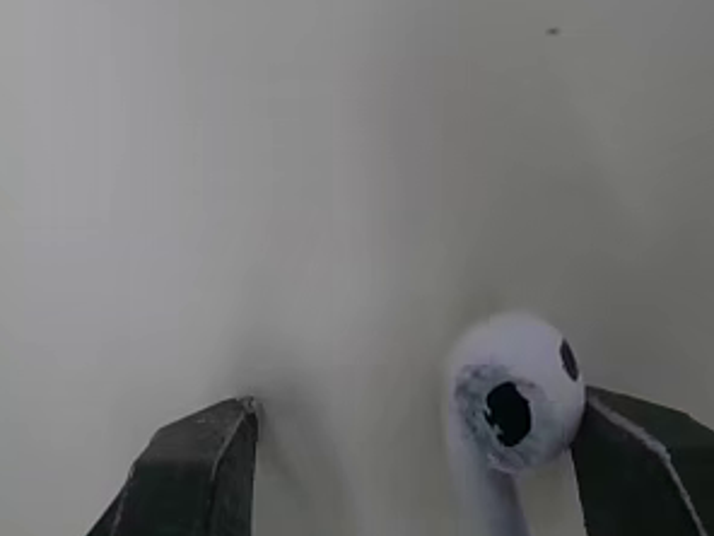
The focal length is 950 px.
Input: Where along the depth axis is the surface at 597,491, counting from the camera, in centimeters? Just the number.
Output: 8.3
Input: Say how far the surface at 367,35 is from the surface at 584,392. (in centimeters) Just the number.
Output: 4.1
Input: The surface at 90,399 from the surface at 155,534, distance, in centimeters? Just the number.
Output: 3.8
